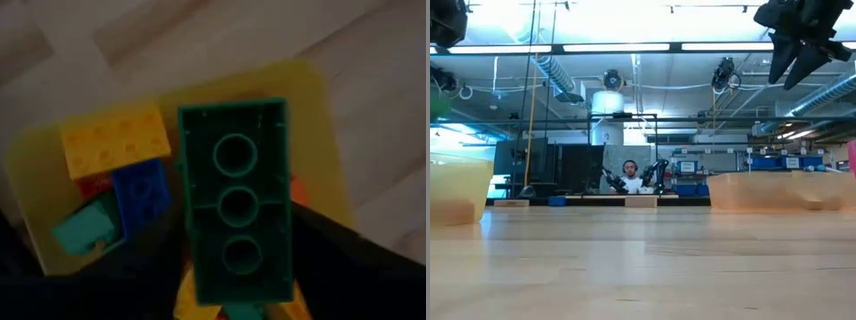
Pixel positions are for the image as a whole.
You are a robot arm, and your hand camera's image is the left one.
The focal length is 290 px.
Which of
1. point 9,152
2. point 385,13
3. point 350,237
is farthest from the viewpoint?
point 385,13

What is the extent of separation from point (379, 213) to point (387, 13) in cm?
17.1

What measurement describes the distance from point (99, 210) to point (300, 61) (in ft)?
0.625

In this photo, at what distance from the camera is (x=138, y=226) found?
0.173 m

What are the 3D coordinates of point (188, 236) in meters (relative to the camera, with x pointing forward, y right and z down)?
(0.090, -0.008, 0.024)

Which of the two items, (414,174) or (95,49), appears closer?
(95,49)

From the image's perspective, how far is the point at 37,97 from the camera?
0.709 ft

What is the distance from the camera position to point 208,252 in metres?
0.093

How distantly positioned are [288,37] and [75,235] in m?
0.212

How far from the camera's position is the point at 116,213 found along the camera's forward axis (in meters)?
0.172

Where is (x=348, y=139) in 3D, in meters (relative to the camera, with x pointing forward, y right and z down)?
(0.248, 0.117, -0.018)

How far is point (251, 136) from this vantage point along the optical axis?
9.3cm

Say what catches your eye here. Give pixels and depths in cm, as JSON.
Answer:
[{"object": "blue brick", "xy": [141, 192], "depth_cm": 17.7}, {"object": "green brick", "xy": [236, 200], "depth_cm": 9.9}, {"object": "yellow brick", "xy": [116, 141], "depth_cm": 17.7}]

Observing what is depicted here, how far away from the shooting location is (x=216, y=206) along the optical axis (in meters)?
0.090

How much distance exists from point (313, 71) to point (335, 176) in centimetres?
9.1

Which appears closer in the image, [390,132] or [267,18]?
[267,18]

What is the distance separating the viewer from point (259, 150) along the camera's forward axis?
0.307ft

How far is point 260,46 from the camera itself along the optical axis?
23.2 centimetres
